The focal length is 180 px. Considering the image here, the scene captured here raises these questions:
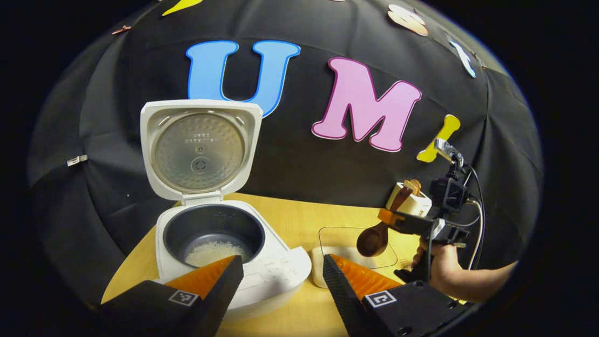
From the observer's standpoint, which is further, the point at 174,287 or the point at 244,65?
the point at 244,65

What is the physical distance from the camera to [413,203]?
601 millimetres

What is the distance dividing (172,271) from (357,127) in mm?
609

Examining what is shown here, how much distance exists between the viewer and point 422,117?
0.506m

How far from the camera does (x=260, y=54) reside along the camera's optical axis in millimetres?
370

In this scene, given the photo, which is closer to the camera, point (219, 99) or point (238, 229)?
point (238, 229)

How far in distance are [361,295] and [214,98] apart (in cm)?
54.3

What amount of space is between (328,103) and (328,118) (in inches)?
1.94

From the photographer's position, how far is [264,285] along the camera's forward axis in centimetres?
15.9

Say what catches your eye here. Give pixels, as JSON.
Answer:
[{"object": "wooden spoon", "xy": [379, 235]}, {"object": "rice tray", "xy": [352, 241]}]

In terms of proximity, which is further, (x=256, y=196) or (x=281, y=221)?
(x=256, y=196)

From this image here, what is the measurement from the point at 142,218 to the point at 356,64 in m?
1.023

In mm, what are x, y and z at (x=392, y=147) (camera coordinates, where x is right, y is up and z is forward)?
(346, 95, 576)

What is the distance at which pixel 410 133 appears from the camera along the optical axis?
54.7 cm

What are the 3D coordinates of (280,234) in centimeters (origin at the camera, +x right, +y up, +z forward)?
(-6.0, -23.9, 51.3)

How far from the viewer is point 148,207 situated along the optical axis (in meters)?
0.519

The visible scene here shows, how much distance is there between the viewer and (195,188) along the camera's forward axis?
333 mm

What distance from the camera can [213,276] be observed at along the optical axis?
0.088m
